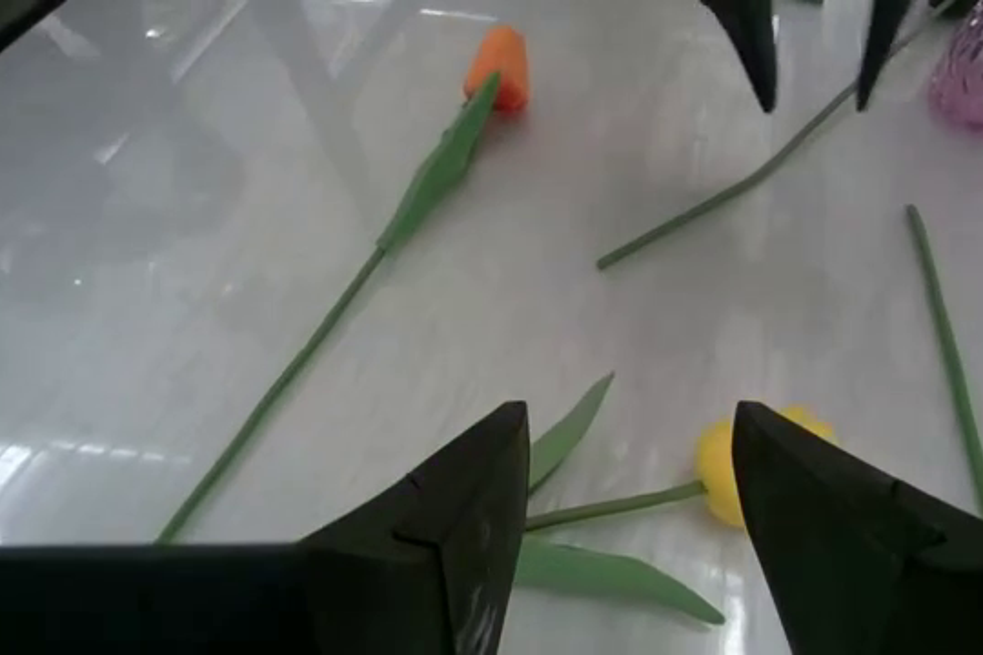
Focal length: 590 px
Cropping slivers off the image's lower edge, which object is lost sooner, the leaf located at <567, 570> or the thin green stem located at <248, 430>?
The leaf.
To slide the thin green stem located at <248, 430> until it touches the leaf located at <567, 570>, which way, right or left, must the thin green stem located at <248, 430> be pushed as seen in the image?
Right.
Suppose the thin green stem located at <248, 430> gets towed away from the leaf located at <567, 570>. Which side of the thin green stem located at <248, 430> is at the front, right or left?
Left.
If the gripper ignored the item closer to the image's bottom edge, which of the leaf located at <567, 570> or the thin green stem located at <248, 430> would it pick?
The thin green stem.
